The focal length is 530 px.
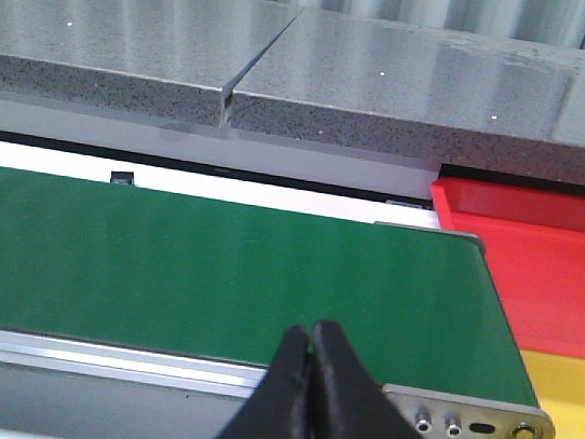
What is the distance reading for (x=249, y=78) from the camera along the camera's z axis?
55.8 cm

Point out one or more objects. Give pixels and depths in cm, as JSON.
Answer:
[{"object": "red tray", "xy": [572, 265], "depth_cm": 48.3}, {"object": "metal end bracket", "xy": [476, 422], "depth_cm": 24.2}]

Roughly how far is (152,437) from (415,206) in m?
0.368

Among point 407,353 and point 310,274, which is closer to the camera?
point 407,353

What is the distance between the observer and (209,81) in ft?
1.734

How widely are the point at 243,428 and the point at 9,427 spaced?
26.4cm

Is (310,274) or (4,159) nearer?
(310,274)

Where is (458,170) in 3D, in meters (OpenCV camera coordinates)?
(0.167, -0.049, 0.531)

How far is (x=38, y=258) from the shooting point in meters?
0.299

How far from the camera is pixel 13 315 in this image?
259 mm

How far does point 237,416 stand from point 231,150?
493 millimetres

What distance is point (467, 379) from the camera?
0.829 ft

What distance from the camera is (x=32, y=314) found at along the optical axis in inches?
10.29

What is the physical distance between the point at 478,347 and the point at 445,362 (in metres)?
0.025

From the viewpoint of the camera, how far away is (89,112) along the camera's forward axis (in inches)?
21.28

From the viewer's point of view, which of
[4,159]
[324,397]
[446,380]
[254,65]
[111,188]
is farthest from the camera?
[254,65]

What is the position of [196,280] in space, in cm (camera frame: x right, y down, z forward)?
(-5.3, 3.4, 29.6)

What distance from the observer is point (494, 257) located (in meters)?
0.482
